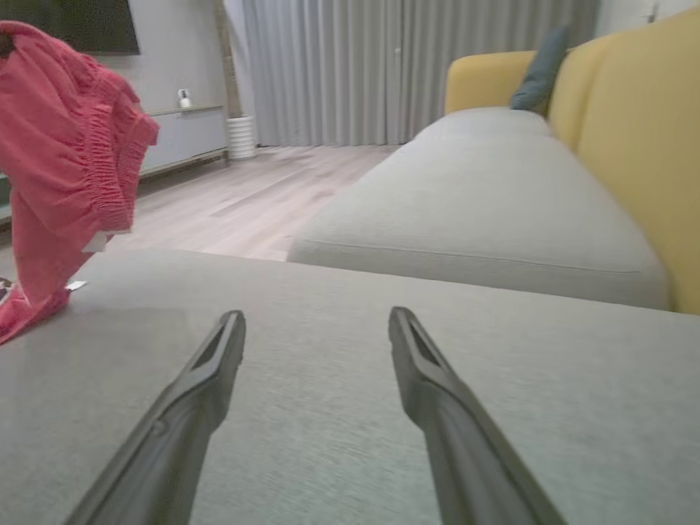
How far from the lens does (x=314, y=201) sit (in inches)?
79.14

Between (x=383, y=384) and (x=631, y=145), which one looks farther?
(x=631, y=145)

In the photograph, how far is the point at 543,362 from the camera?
248mm

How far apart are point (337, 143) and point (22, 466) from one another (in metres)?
3.941

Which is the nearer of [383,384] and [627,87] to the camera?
[383,384]

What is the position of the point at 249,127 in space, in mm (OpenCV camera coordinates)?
(-941, -1248, 3367)

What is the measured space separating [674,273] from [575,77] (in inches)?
51.30

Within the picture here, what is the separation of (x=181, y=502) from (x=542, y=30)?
382.0cm

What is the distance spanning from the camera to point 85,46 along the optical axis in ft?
6.768

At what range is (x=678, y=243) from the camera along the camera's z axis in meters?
0.530

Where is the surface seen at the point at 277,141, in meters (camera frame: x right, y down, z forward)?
(-0.814, -1.342, 4.064)

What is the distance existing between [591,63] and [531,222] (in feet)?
3.758

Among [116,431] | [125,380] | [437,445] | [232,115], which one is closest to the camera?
[437,445]

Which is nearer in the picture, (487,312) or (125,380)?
(125,380)

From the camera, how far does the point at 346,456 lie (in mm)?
182

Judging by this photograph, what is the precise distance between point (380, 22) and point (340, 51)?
427 mm

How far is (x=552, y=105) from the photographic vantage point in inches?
76.95

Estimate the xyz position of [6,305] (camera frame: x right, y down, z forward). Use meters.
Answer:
(-0.340, 0.041, 0.316)

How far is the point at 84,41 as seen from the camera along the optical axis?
2.062 m

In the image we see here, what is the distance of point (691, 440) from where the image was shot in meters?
0.189

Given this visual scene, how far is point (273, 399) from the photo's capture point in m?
0.219

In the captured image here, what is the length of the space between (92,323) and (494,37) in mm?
3680

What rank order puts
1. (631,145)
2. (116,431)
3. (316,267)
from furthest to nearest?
(631,145) → (316,267) → (116,431)
